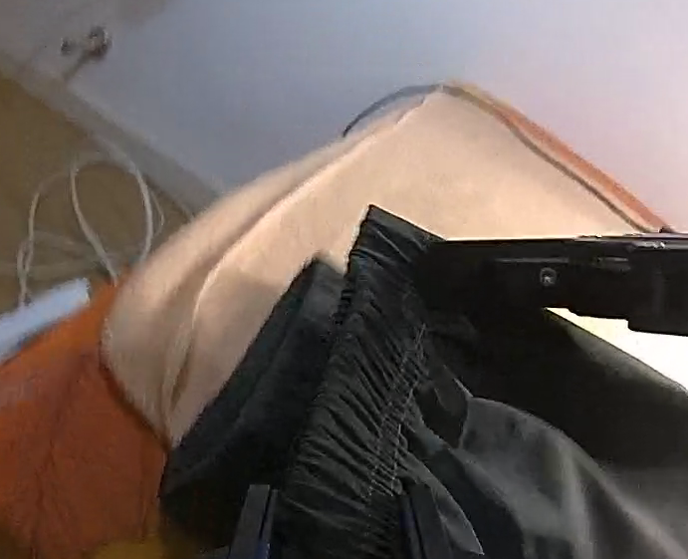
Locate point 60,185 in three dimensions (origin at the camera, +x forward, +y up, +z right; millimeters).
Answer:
(734, 130, -370)

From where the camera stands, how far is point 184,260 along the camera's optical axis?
0.636ft

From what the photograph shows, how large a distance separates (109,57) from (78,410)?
2.583 ft

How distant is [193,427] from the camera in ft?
0.466

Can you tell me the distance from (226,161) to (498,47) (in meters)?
0.384

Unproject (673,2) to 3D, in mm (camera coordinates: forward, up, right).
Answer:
(522, 297, 339)

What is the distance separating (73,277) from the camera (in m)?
0.642

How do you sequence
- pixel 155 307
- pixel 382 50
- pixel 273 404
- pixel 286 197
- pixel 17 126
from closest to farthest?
pixel 273 404 < pixel 155 307 < pixel 286 197 < pixel 382 50 < pixel 17 126

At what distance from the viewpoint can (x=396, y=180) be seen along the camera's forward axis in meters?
0.326

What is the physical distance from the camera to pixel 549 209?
0.421 meters

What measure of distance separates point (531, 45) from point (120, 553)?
62.9cm

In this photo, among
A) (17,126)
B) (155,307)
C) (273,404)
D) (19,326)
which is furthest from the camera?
(17,126)

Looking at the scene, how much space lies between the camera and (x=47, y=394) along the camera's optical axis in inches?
5.49

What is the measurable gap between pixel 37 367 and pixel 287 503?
3.16 inches

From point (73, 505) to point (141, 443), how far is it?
2.5 centimetres

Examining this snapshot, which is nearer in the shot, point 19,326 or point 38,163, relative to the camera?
point 19,326

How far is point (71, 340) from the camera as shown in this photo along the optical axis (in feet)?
0.512

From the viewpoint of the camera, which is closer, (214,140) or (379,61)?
(379,61)

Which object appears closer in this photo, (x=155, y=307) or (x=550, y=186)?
(x=155, y=307)

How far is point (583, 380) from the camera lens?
0.593 ft

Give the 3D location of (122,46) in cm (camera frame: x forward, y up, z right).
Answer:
(77.3, 33.3, -30.6)

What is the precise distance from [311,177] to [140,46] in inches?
24.10

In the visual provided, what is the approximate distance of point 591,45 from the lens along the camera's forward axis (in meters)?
0.578
